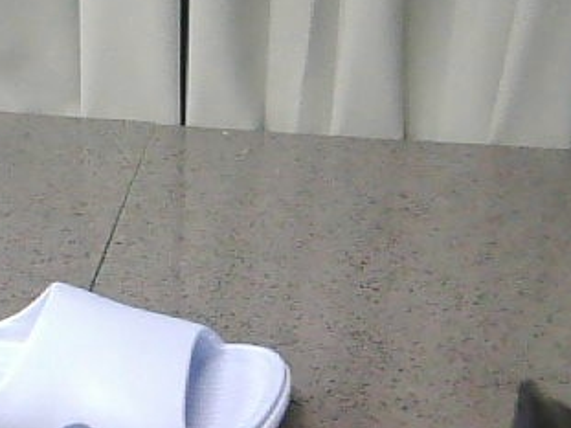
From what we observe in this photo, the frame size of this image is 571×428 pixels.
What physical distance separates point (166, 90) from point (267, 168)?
0.388 feet

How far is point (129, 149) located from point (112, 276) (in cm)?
19.2

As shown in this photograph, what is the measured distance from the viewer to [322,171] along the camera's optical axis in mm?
710

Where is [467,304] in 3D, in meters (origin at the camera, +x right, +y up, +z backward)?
(0.108, -0.054, -0.555)

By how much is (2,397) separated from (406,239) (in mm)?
325

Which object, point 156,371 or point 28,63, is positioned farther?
point 28,63

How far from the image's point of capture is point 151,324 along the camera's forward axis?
16.66 inches

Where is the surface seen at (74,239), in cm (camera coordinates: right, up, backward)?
(-13.9, -1.7, -58.6)

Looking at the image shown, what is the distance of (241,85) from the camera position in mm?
754

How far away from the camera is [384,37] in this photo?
732 millimetres

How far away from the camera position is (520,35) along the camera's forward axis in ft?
2.41

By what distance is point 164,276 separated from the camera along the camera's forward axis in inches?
21.89

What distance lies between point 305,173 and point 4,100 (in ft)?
0.90

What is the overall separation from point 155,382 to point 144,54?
40.2cm

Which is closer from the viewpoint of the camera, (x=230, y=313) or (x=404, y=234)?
(x=230, y=313)

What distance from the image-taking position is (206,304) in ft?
1.74

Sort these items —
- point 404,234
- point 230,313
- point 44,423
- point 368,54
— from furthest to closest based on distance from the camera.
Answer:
1. point 368,54
2. point 404,234
3. point 230,313
4. point 44,423

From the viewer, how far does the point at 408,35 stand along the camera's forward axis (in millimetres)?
744

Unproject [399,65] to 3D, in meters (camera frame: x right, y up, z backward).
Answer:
(0.091, 0.120, -0.748)

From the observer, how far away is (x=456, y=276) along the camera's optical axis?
58.3 centimetres

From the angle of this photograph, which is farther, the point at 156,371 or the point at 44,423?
the point at 156,371

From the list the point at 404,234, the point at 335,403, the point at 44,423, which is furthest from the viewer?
the point at 404,234

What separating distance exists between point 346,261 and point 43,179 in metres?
0.24
